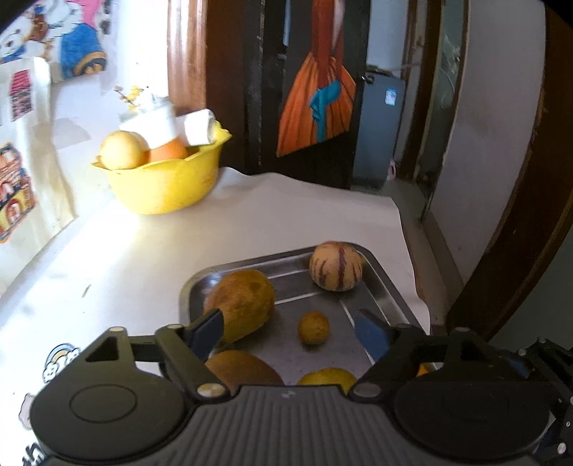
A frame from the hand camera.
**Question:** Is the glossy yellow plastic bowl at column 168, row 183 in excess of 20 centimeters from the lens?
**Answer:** yes

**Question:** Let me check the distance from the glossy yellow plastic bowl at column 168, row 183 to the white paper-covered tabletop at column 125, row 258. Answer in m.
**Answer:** It comes to 0.111 meters.

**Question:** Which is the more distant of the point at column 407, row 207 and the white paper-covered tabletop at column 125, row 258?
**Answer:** I'd go with the point at column 407, row 207.

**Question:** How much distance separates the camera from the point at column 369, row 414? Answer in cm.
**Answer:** About 5.0 centimeters from the camera.

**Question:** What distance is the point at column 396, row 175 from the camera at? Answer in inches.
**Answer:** 84.5 inches.

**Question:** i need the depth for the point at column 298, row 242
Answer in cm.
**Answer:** 33.2 centimeters.

